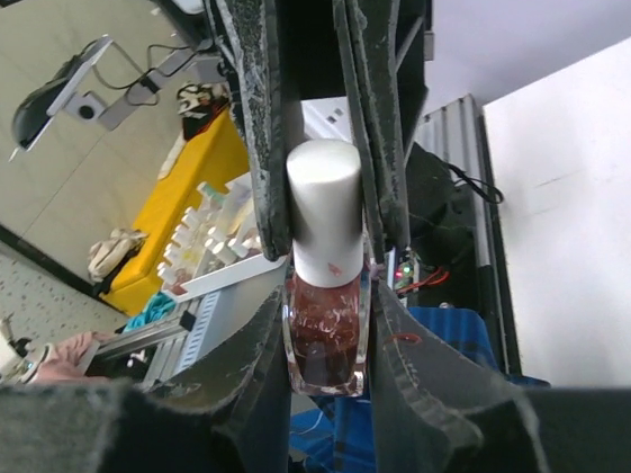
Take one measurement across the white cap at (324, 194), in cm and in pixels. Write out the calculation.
Physical size ≈ 3.4 cm
Endpoints: (322, 139), (328, 286)
Size in the image = √((328 - 322)² + (286 - 139)²) = 147 px
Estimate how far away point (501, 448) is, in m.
0.04
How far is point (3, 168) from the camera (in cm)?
224.4
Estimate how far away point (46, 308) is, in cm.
227.4
